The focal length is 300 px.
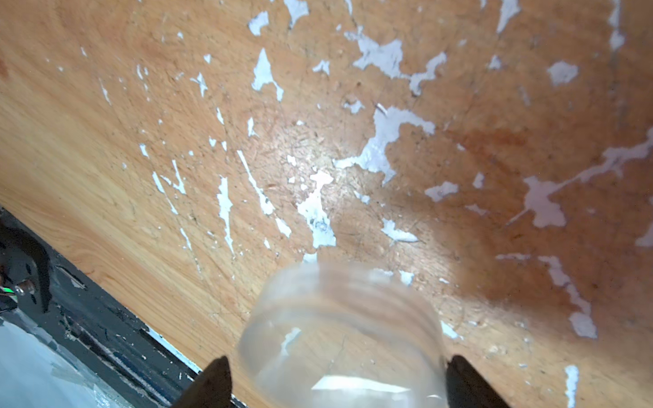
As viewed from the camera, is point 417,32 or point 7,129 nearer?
point 417,32

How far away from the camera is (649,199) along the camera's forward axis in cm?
7.8

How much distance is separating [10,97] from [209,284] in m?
0.162

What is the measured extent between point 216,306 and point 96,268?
108 mm

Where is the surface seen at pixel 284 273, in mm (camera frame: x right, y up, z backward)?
(-20, -31, -145)

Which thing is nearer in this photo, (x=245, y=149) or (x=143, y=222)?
(x=245, y=149)

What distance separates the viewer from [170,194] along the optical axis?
0.159m

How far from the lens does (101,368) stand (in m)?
0.276

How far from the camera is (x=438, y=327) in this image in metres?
0.118

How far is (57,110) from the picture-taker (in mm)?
174

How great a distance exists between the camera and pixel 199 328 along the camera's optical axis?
191 millimetres

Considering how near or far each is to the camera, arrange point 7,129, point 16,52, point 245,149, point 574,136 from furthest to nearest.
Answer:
point 7,129 → point 16,52 → point 245,149 → point 574,136

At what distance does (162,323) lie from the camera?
0.207 metres

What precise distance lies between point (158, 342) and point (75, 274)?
0.084 meters

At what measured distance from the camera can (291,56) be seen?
0.350 ft

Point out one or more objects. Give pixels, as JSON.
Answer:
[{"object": "clear screw lid", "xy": [341, 335]}]

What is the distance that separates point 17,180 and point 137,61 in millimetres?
165

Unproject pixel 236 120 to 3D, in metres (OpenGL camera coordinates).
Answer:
(-0.037, 0.032, -0.126)
